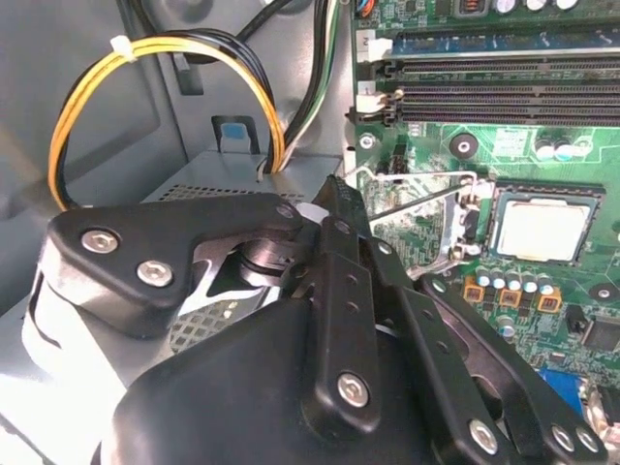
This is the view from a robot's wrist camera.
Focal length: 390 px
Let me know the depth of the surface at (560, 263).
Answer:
Approximately 7.2 in
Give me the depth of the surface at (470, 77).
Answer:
Approximately 6.0 in
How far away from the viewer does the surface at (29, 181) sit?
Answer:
Approximately 5.8 in
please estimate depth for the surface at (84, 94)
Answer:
Approximately 5.0 in
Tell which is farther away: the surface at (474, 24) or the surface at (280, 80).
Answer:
The surface at (280, 80)
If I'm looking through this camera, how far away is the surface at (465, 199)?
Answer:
Approximately 7.1 in
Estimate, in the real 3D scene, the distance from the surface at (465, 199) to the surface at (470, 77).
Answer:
Approximately 2.2 in
